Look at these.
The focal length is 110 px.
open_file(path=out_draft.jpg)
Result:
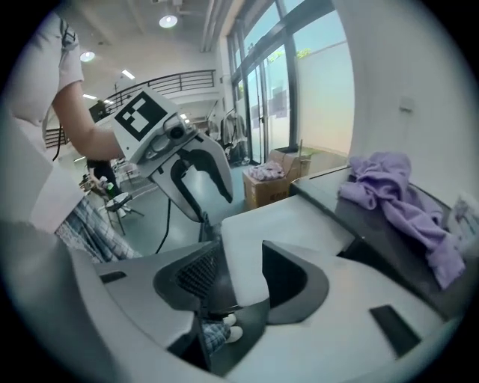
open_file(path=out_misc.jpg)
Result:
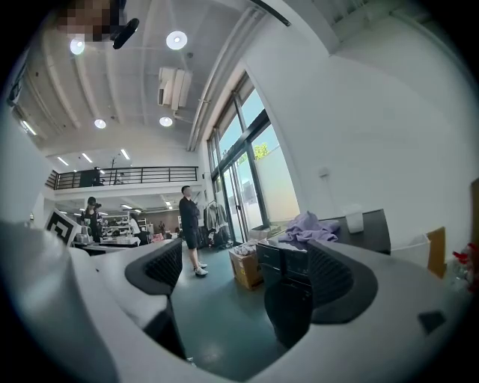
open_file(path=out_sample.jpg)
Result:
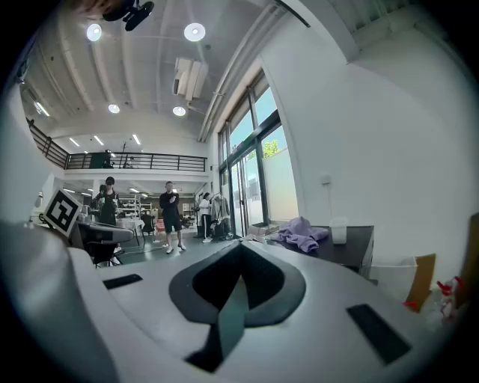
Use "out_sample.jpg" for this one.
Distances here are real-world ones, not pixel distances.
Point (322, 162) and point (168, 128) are 20 ft apart.
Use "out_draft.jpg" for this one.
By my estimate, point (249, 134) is 10 ft from the camera.
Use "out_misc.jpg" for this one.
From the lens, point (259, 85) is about 5 ft away.
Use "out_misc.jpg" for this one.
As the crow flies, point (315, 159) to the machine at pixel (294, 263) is 3 ft.
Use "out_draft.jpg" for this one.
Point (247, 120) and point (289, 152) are 7 ft apart.
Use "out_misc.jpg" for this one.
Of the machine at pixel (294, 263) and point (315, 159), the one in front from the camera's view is the machine at pixel (294, 263).
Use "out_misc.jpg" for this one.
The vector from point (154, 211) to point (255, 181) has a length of 17 ft.
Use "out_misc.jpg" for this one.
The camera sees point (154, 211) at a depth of 15 ft.
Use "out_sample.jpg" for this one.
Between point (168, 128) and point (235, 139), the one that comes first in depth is point (235, 139).
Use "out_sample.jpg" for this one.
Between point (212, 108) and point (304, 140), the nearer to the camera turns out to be point (304, 140).
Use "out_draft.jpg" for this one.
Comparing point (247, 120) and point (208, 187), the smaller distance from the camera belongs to point (208, 187).
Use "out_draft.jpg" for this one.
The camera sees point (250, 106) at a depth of 8 ft.
